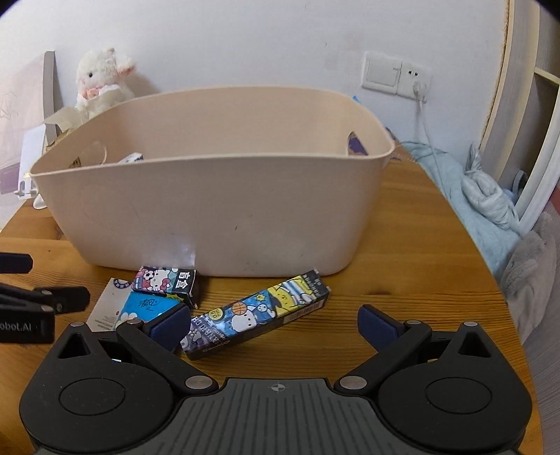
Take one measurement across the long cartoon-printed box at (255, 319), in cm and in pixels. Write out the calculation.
True span ≈ 2.8 cm
Edge pixels: (247, 296), (261, 333)
Span in the image = √((261 − 247)² + (333 − 296)²) = 40 px
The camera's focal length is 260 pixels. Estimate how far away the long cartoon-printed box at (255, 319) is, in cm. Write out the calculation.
Distance from the camera = focal length × true span ÷ span in the image = 260 × 2.8 ÷ 40 = 18.2 cm
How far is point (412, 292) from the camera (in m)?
0.212
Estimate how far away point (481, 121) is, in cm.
49.3
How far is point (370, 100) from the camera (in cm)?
50.4
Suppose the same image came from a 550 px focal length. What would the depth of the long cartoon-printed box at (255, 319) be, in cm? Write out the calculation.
Distance from the camera = focal length × true span ÷ span in the image = 550 × 2.8 ÷ 40 = 38.5 cm
